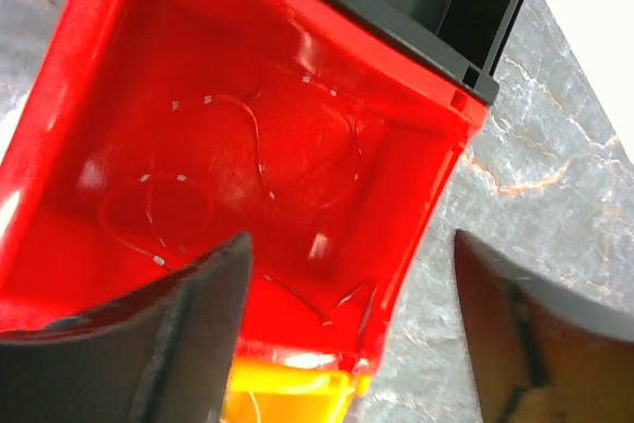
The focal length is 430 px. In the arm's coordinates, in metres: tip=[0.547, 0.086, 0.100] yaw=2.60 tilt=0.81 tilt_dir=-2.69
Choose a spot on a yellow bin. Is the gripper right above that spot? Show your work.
Yellow bin: at (278, 407)
Where the gripper would land: (272, 196)
Offset right in the picture ≈ -0.002 m
Offset up in the picture ≈ -0.124 m
Picture right, in the arm's axes = (cos(yaw), sin(yaw)) = (cos(2.60), sin(2.60)) = (-0.857, 0.516)
Picture up, in the arm's axes = (-sin(yaw), cos(yaw)) = (-0.516, -0.857)
Move = offset right × picture right + offset up × picture up = -0.002 × (-0.857, 0.516) + (-0.124) × (-0.516, -0.857) = (0.066, 0.105) m
New position = tip + move = (0.547, 0.086) + (0.066, 0.105) = (0.613, 0.191) m
Distance to move = √(0.066² + 0.105²) = 0.124 m
Lined up (within 0.02 m)? 0.124 ≥ 0.02, so no
